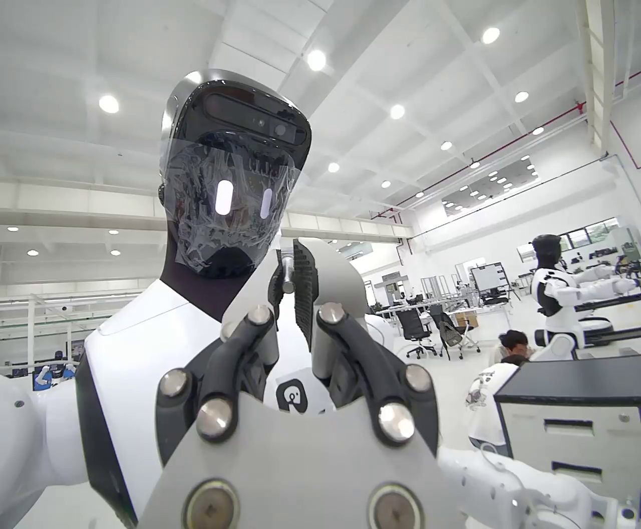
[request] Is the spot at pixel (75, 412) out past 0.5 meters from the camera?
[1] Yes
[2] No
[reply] 2
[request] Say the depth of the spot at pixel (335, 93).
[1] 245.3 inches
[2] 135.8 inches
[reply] 2
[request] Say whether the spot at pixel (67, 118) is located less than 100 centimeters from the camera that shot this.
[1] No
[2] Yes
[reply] 1
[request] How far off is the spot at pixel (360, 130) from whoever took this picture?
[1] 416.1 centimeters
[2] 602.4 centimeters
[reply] 1
